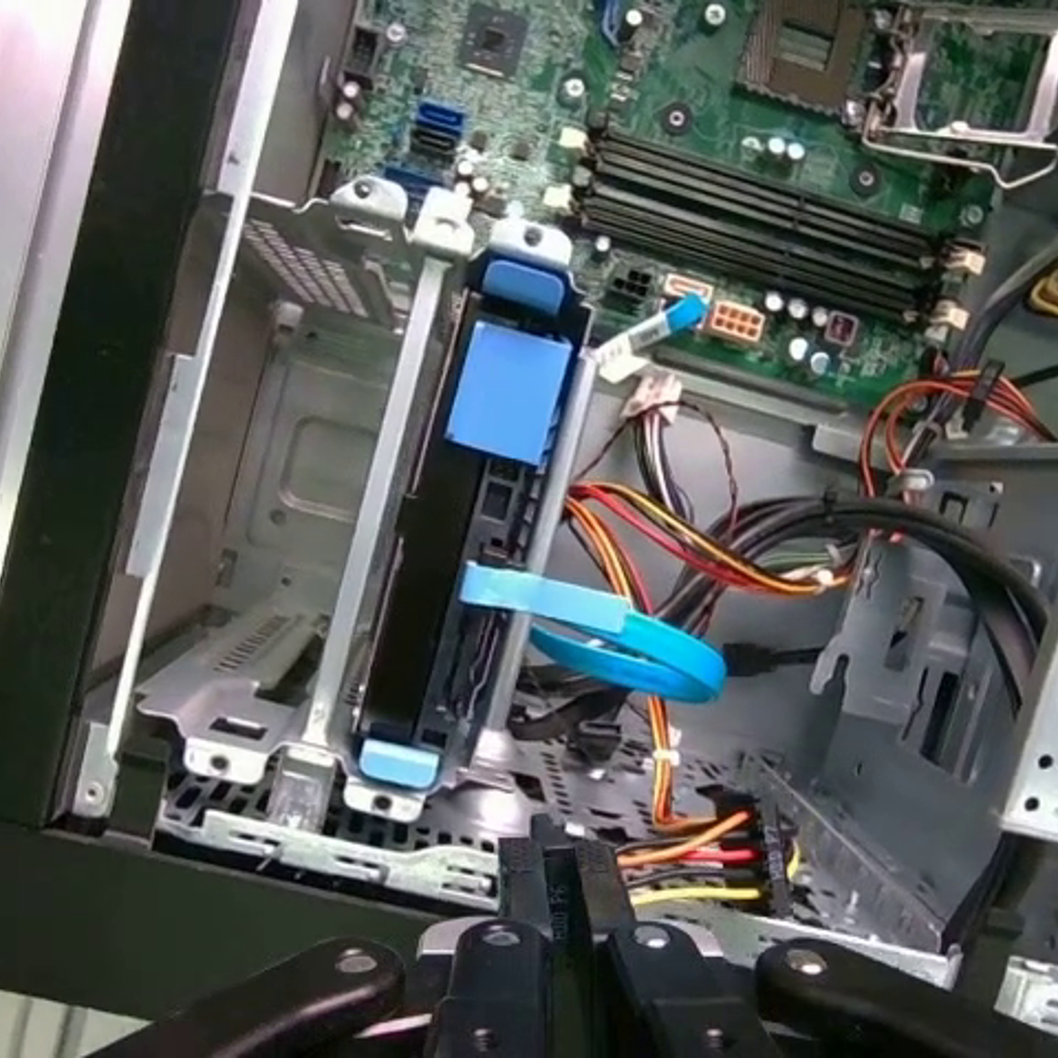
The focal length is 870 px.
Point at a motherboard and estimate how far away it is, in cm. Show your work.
Location: (684, 133)
Endpoints: (339, 77), (984, 221)
Apparent size = sqrt((984 - 339)**2 + (221 - 77)**2) = 661 px
Actual size ~ 24.3 cm
Depth = focal length * actual size / apparent size = 870 * 24.3 / 661 = 32.0 cm
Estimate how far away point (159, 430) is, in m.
0.169
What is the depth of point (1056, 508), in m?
0.251
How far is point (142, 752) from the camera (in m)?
0.173
